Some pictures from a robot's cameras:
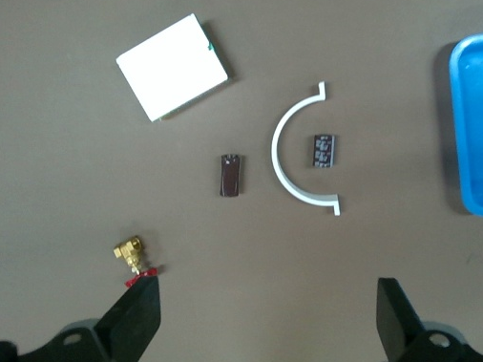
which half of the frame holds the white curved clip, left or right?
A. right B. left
A
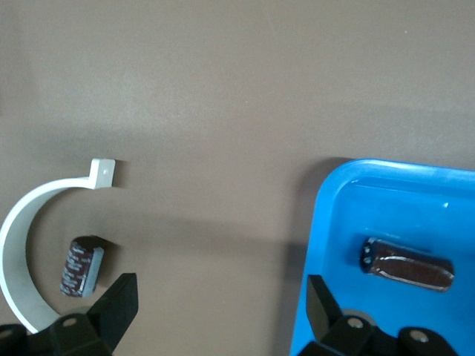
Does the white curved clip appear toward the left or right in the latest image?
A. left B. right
A
